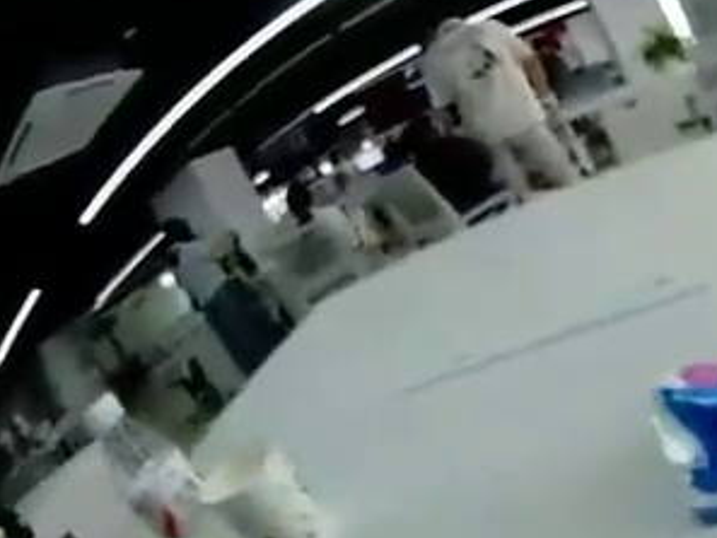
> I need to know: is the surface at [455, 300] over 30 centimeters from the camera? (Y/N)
Y.
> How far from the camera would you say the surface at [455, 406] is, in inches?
15.7
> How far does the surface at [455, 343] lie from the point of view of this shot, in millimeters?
521
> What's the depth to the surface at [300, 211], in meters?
3.276
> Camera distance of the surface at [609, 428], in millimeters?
262
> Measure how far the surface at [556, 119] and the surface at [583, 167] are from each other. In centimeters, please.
31.0
